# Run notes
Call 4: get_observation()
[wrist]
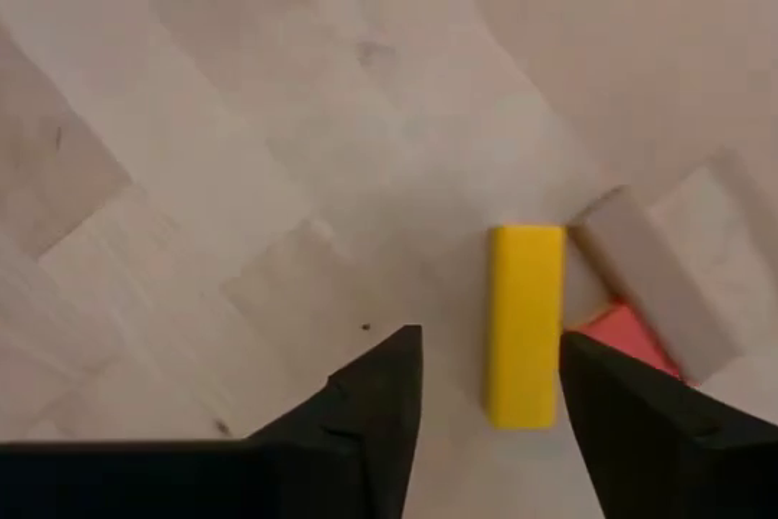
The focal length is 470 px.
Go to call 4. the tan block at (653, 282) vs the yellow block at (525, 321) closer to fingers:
the yellow block
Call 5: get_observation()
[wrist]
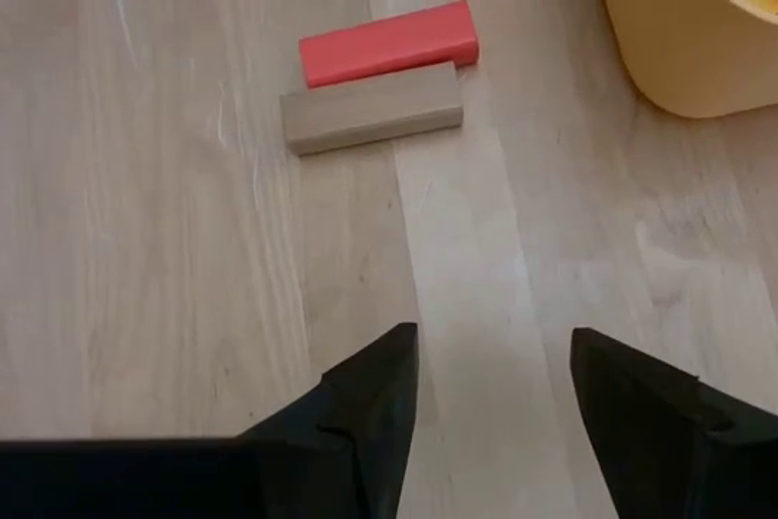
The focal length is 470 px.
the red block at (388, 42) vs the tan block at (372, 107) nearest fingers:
the tan block
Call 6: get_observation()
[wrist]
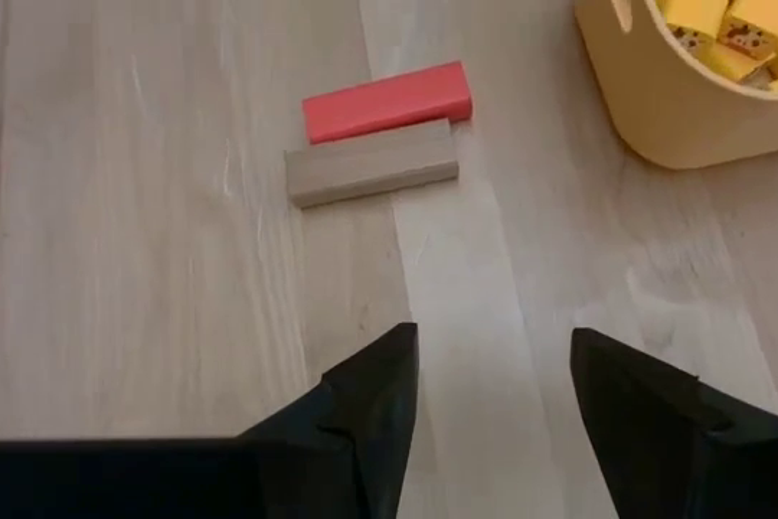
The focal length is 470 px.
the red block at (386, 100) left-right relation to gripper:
left
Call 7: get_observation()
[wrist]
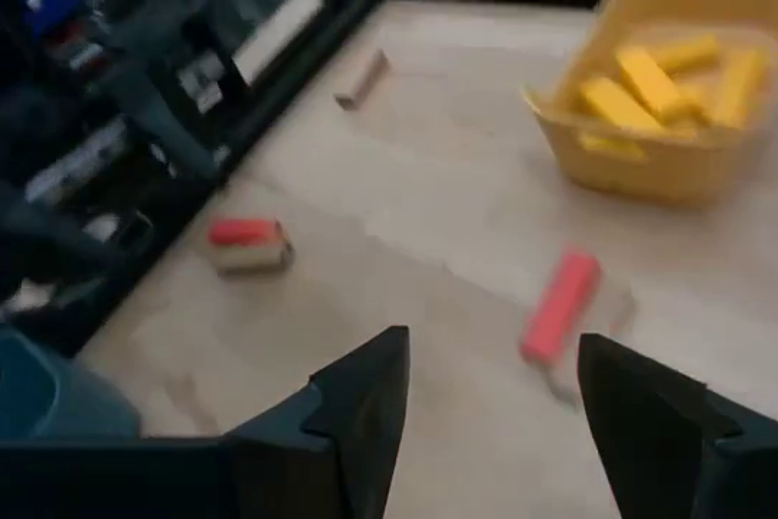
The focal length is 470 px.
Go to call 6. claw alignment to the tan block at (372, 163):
0.05 metres to the left, 0.02 metres up
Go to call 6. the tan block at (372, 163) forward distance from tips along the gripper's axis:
0.12 metres
